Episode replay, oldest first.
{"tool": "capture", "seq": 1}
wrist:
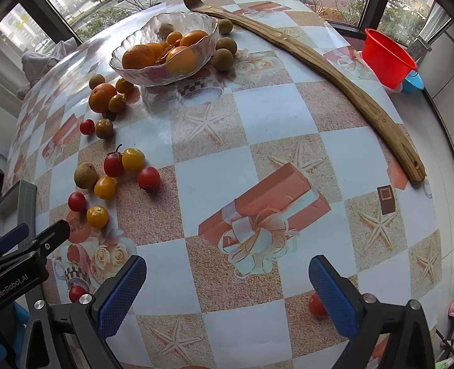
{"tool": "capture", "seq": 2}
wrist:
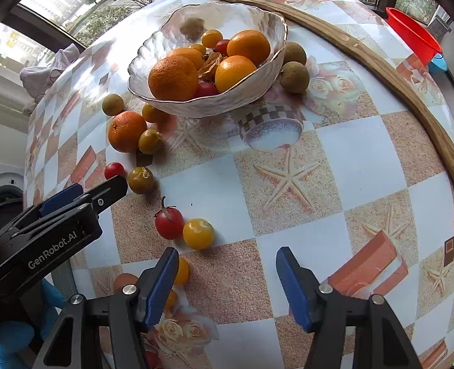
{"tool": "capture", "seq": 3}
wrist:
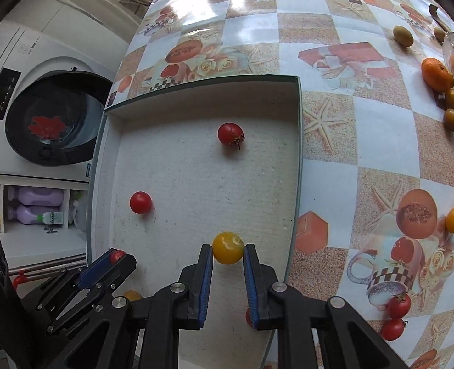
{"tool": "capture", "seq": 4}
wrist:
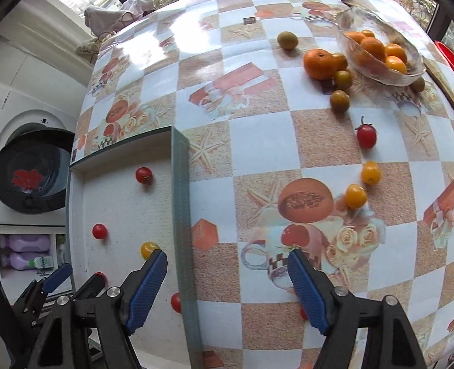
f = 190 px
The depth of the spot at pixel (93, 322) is 2.0 inches.
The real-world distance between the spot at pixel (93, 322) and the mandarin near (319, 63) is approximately 10.3 inches.
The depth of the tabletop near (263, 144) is 7.4 inches.
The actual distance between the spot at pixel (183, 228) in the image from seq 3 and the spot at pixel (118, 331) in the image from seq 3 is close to 4.8 inches.
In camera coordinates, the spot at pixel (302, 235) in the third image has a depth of 5.3 inches.
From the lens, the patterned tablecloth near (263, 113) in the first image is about 6.6 inches away.
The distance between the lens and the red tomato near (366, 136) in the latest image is 5.7 inches.
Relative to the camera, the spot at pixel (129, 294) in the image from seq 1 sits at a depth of 3.1 inches.
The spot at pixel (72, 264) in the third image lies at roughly 15.5 inches from the camera.
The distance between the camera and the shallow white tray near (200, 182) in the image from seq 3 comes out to 6.4 inches.
